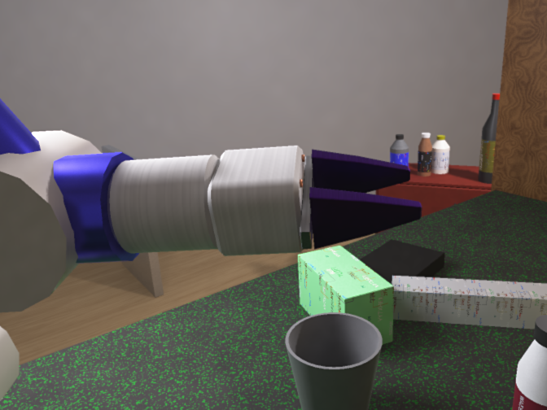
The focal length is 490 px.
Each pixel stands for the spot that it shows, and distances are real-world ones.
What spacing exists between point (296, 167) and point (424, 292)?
15.22 inches

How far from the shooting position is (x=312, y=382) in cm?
43.2

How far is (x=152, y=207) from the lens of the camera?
11.61 inches

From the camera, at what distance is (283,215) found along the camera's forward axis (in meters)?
0.284

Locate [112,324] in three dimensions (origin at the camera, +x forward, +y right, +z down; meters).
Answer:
(2.174, -0.704, 0.524)

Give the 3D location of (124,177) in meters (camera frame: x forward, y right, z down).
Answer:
(0.303, -0.091, -0.017)

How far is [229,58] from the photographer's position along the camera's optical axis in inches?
112.30

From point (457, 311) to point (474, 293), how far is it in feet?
0.109

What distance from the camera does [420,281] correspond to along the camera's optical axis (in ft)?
2.087

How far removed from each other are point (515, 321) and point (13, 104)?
261.1 centimetres

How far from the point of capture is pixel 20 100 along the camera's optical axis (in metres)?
2.541

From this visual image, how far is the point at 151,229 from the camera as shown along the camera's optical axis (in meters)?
0.299

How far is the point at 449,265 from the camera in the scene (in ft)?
2.524

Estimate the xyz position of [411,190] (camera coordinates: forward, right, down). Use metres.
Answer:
(1.718, 0.494, -0.051)

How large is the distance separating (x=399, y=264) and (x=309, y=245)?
0.489 metres

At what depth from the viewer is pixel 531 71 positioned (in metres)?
0.983

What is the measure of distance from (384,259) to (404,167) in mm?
447
